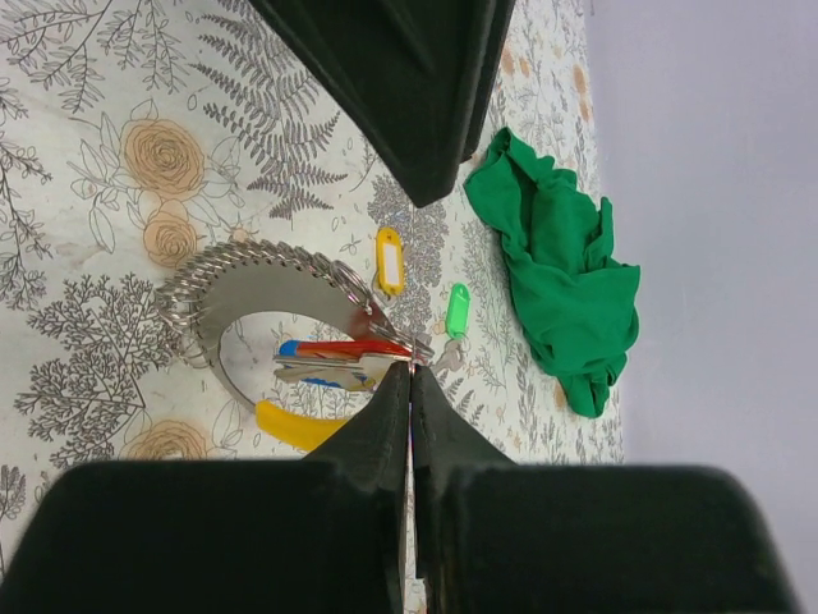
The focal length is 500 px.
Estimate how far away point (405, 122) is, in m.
0.124
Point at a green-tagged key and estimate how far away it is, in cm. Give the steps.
Position in the image: (458, 299)
Endpoints: (454, 338), (460, 285)
Apparent size = √((460 - 454)² + (338 - 285)²) = 53 px
Physical size ≈ 4.6 cm
Depth = focal length × physical size / apparent size = 500 × 4.6 / 53 = 43.4 cm
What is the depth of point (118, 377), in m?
0.219
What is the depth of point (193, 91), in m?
0.255
